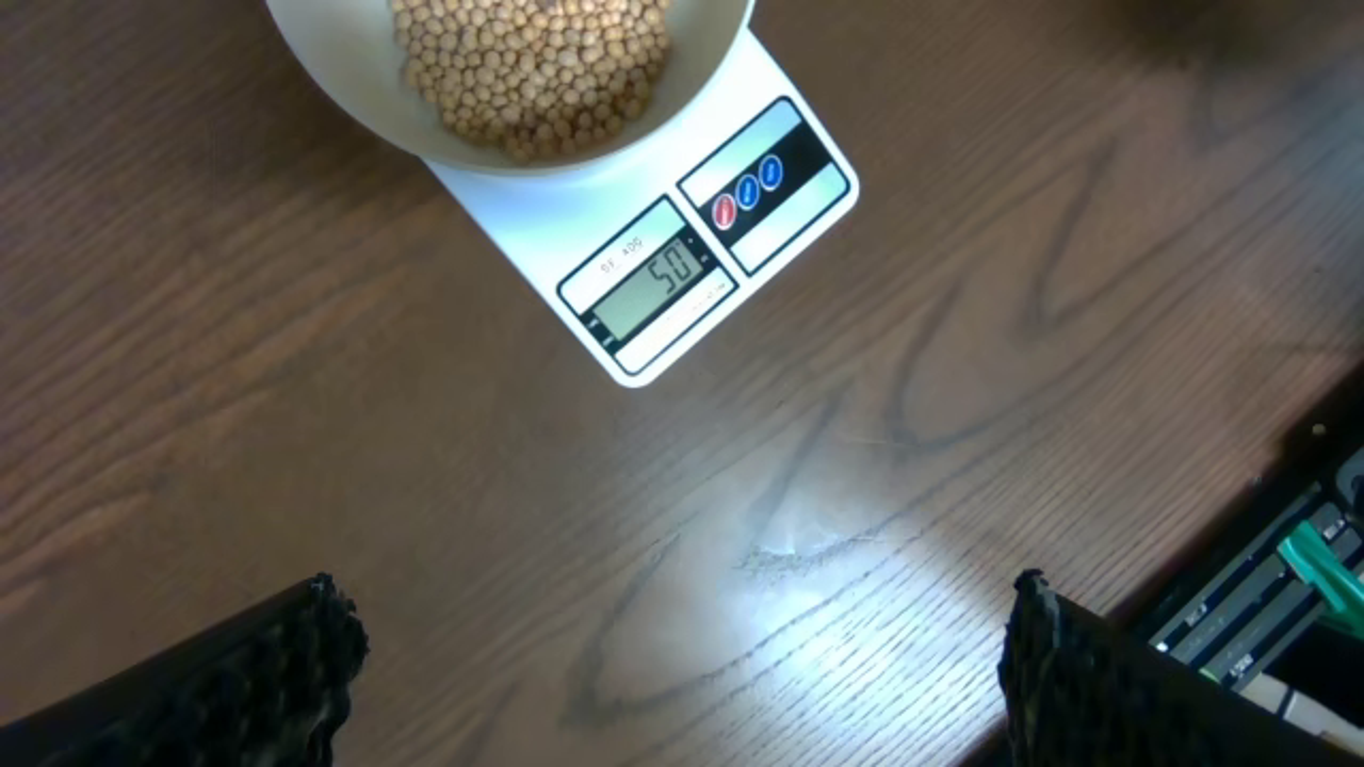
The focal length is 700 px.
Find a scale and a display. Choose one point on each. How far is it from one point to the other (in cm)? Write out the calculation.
Scale: pixel (674, 224), depth ≈ 31.8 cm
Display: pixel (670, 269), depth ≈ 32.1 cm
Gap across the image ≈ 2.0 cm
Depth gap = 32.1 - 31.8 = 0.3 cm
Distance = √(gap across the image² + depth gap²) = √(2.0² + 0.3²) = 2.0 cm
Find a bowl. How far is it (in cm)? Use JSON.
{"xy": [352, 54], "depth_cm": 25.3}
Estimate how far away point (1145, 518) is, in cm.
37.1
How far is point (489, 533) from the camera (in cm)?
33.3
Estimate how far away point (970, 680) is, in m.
0.363
